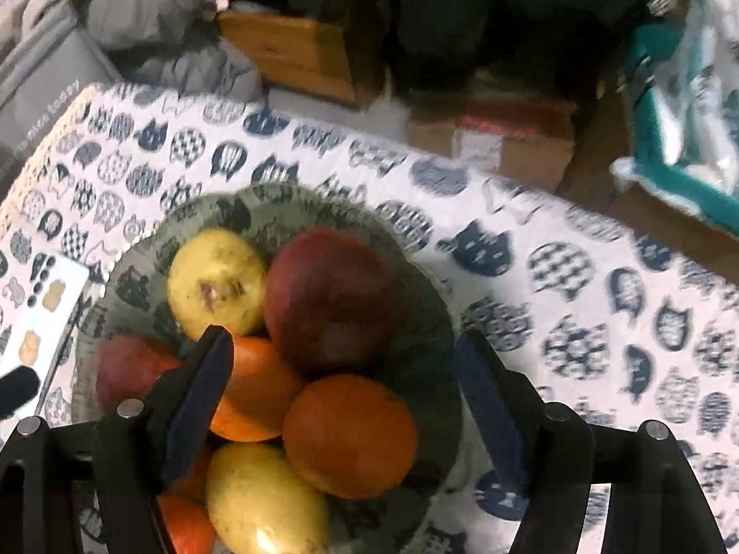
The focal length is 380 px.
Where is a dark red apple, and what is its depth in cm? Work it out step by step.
Pixel: (329, 305)
Edges: (266, 300), (394, 306)
Size in pixels = √((394 - 266)² + (306 - 300)²) = 128 px
Actual size ≈ 6.3 cm
Depth = focal length × actual size / size in pixels = 380 × 6.3 / 128 = 18.7 cm
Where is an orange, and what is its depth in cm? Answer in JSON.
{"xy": [349, 432], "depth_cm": 14.7}
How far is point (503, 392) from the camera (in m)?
0.077
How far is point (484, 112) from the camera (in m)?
0.594
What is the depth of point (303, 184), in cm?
26.3
